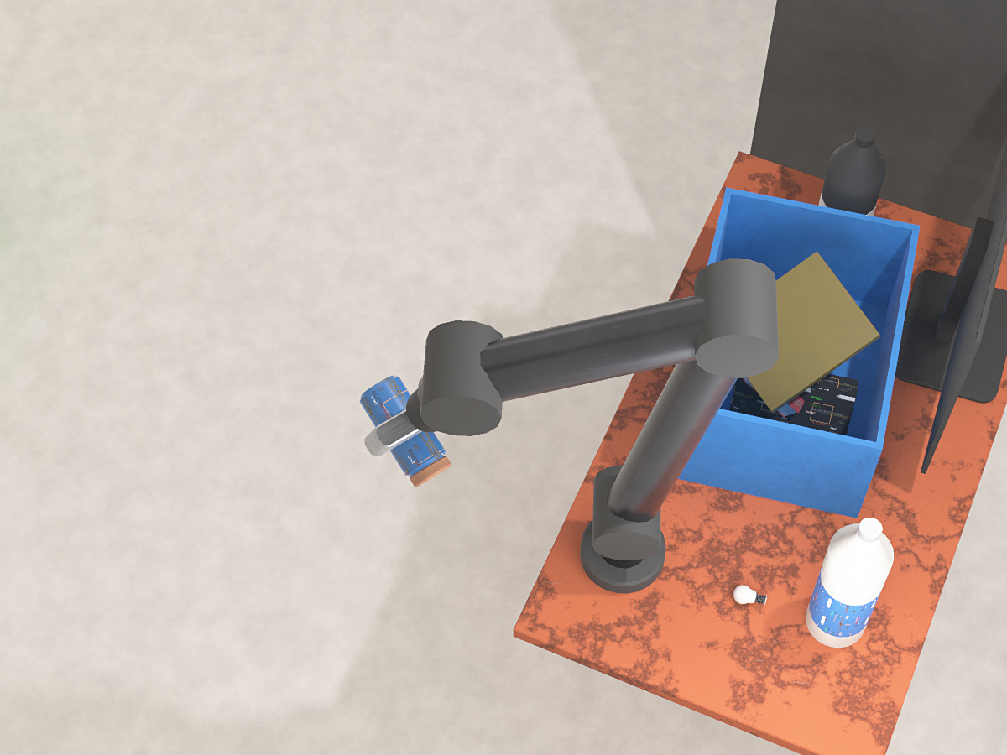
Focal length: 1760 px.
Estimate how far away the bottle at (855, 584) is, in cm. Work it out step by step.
Physical span ≈ 8.5 cm
Edge pixels: (820, 570), (879, 593)
Span in pixels = √((879 - 820)² + (593 - 570)²) = 63 px
Distance = focal length × physical span / span in pixels = 1760 × 8.5 / 63 = 237.5 cm
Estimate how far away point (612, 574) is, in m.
2.596
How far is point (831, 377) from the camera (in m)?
2.711
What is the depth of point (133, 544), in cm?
367.9
